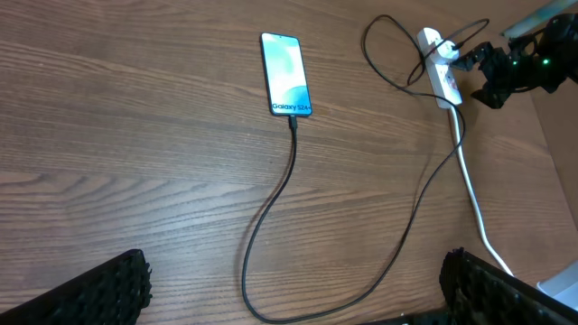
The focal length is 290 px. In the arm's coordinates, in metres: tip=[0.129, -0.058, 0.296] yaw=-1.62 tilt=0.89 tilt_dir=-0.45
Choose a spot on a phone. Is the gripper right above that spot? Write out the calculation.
Phone: at (290, 100)
Going straight down, the gripper lands at: (178, 264)
Gap right in the picture ~ 0.143 m
Gap up in the picture ~ 0.261 m
Picture right, in the arm's axes = (cos(yaw), sin(yaw)) = (cos(-1.62), sin(-1.62)) = (-0.049, -0.999)
Picture up, in the arm's axes = (-sin(yaw), cos(yaw)) = (0.999, -0.049)
Move = gap right * picture right + gap up * picture up = 0.143 * (-0.049, -0.999) + 0.261 * (0.999, -0.049) = (0.254, -0.156) m
Target = tip + move = (0.129, -0.058) + (0.254, -0.156) = (0.383, -0.214) m
Distance to move = sqrt(0.254**2 + (-0.156)**2) = 0.298 m
Lined up (within 0.02 m)? 0.298 >= 0.02, so no
